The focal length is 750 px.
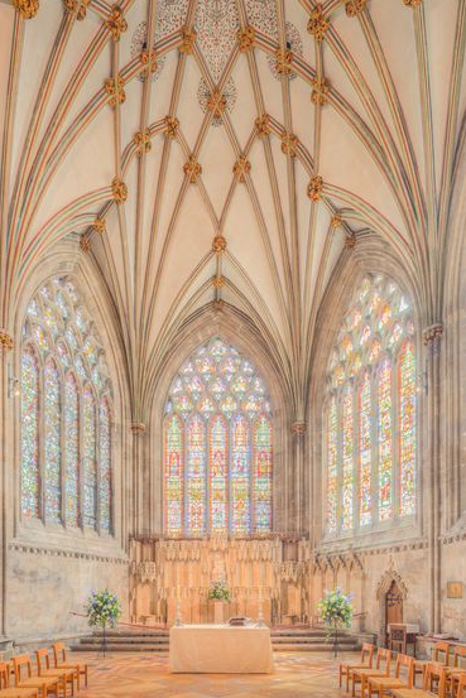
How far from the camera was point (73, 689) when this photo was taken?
13.8 m

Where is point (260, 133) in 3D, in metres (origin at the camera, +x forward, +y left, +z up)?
(21.49, -0.81, 6.28)

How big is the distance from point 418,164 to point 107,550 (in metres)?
15.3

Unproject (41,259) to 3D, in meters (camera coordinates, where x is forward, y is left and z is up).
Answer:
(20.76, 5.38, 2.51)

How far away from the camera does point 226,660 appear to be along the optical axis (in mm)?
15942

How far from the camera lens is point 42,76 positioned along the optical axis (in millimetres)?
16862

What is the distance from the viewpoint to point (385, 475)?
70.9 feet

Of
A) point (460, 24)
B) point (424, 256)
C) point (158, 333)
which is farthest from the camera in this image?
point (158, 333)

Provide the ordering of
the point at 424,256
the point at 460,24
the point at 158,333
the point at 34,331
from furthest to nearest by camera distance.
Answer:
the point at 158,333 > the point at 34,331 > the point at 424,256 > the point at 460,24

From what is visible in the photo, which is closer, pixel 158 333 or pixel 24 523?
pixel 24 523

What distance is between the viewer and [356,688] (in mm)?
14056

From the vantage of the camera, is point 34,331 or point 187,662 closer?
point 187,662

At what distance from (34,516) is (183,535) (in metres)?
7.65

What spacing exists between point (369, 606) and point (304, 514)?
17.4 feet

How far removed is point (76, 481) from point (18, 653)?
667 centimetres

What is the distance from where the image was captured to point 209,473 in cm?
2786

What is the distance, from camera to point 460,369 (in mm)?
17312

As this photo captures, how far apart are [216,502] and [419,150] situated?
50.3 ft

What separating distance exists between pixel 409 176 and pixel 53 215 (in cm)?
928

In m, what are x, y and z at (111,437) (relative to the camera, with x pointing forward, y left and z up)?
(26.03, 4.21, -3.06)

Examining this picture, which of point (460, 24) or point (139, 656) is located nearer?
point (460, 24)

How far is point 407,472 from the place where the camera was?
20.3 metres

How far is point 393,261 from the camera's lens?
2174cm
